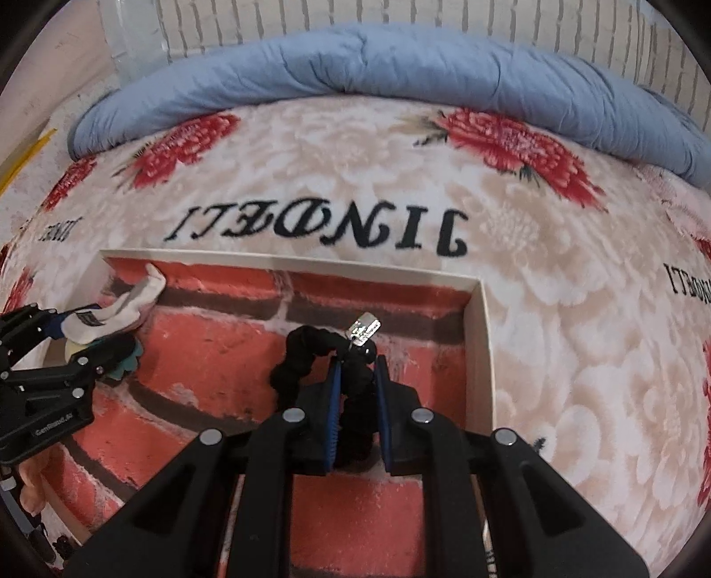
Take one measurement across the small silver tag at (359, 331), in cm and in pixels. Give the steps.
Real size ≈ 1.7 cm
Endpoints: (351, 341), (375, 316)
Size in the image = sqrt((375 - 351)^2 + (341 - 316)^2) = 35 px
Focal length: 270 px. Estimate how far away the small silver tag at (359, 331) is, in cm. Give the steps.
Depth = focal length * real size / size in the image = 270 * 1.7 / 35 = 13.1 cm
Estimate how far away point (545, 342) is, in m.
0.15
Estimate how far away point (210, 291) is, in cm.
18.1
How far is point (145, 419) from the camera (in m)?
0.13
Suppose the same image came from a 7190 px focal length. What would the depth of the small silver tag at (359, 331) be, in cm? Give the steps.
Depth = focal length * real size / size in the image = 7190 * 1.7 / 35 = 349.2 cm
